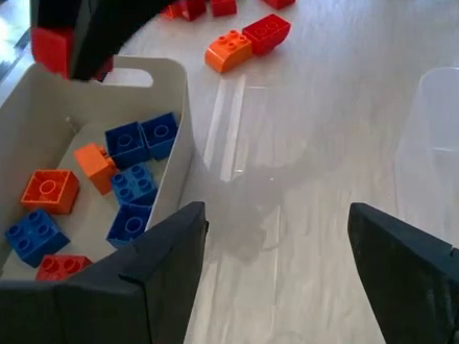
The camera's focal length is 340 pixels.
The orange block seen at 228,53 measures 0.03 m across.
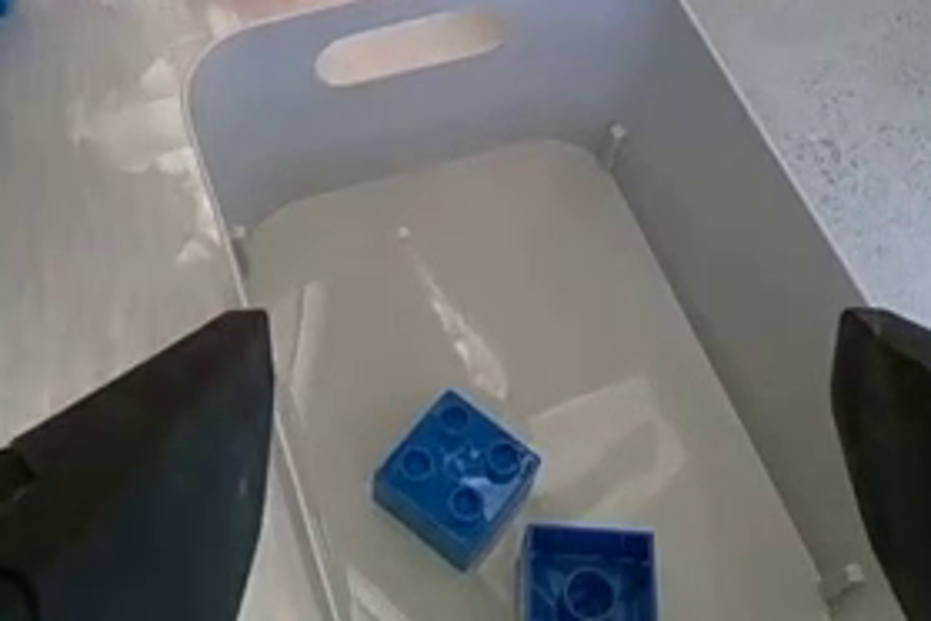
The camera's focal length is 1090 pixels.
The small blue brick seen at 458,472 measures 0.03 m across.
